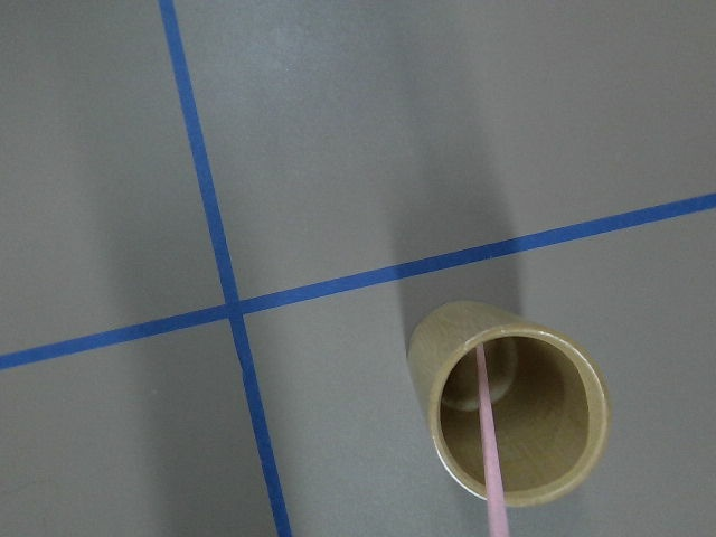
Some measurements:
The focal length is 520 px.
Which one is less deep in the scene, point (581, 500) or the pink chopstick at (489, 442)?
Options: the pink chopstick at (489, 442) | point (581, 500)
the pink chopstick at (489, 442)
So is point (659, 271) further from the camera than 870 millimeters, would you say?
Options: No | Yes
No
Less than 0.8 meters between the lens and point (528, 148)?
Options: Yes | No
Yes
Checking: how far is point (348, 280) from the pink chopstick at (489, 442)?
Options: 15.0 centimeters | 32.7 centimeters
15.0 centimeters
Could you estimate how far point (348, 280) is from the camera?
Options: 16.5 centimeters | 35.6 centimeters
35.6 centimeters
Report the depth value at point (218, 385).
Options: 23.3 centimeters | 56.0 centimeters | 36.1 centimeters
36.1 centimeters
